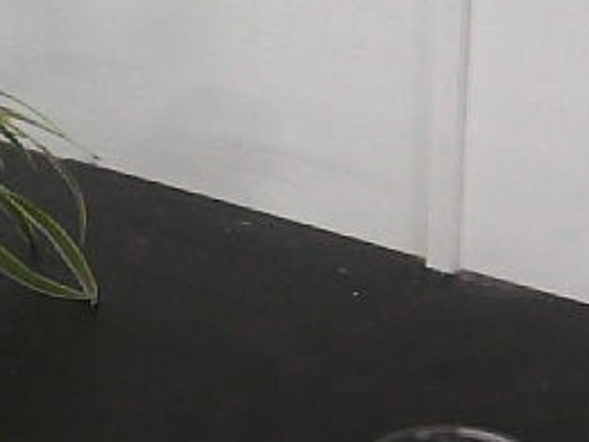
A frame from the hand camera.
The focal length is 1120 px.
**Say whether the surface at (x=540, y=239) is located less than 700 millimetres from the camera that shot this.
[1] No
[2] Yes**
1

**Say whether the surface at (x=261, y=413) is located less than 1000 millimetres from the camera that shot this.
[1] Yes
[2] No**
1

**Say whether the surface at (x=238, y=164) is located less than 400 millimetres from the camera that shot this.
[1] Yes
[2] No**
2

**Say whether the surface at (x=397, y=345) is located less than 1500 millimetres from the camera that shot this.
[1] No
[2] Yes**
2

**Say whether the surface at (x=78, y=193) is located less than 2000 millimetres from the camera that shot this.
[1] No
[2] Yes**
2

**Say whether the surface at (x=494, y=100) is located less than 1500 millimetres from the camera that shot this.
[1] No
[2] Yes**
2

